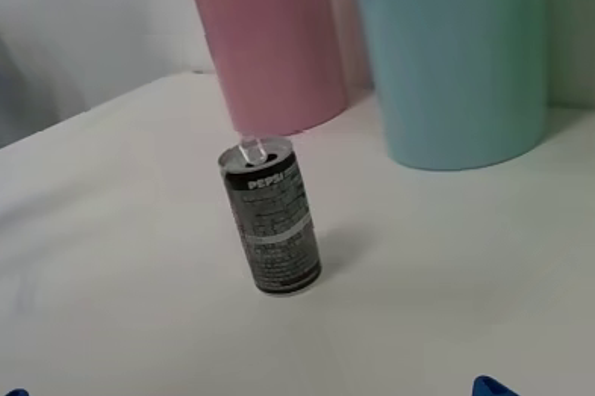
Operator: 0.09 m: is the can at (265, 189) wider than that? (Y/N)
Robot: N
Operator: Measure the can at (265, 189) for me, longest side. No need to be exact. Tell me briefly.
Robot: Looks like 0.11 m.
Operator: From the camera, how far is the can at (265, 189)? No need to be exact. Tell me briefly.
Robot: Somewhere near 0.39 m.
